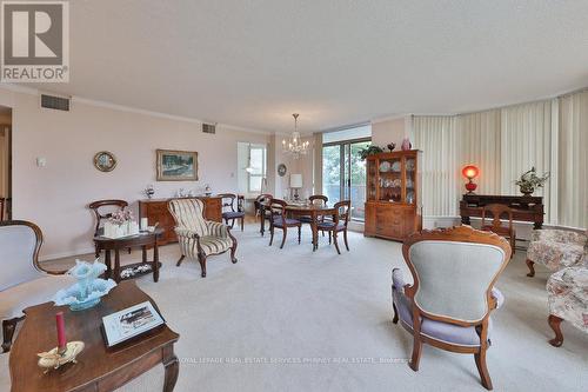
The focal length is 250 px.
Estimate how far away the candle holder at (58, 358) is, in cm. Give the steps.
Edge pixels: (37, 364), (84, 348)
Physical size ≈ 22.7 cm
Apparent size = sqrt((84 - 37)^2 + (364 - 348)^2) = 50 px
Distance from the camera = focal length * physical size / apparent size = 250 * 22.7 / 50 = 113.5 cm
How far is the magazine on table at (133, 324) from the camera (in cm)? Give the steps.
Edge pixels: (104, 336), (160, 314)
Physical size ≈ 35.6 cm
Apparent size = sqrt((160 - 104)^2 + (336 - 314)^2) = 60 px
Distance from the camera = focal length * physical size / apparent size = 250 * 35.6 / 60 = 148.3 cm
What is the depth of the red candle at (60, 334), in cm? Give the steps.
Edge pixels: (59, 311), (62, 352)
Physical size ≈ 19.1 cm
Apparent size = sqrt((62 - 59)^2 + (352 - 311)^2) = 41 px
Distance from the camera = focal length * physical size / apparent size = 250 * 19.1 / 41 = 116.5 cm
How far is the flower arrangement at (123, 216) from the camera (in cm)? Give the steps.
Edge pixels: (109, 221), (132, 213)
Physical size ≈ 29.7 cm
Apparent size = sqrt((132 - 109)^2 + (221 - 213)^2) = 24 px
Distance from the camera = focal length * physical size / apparent size = 250 * 29.7 / 24 = 309.4 cm
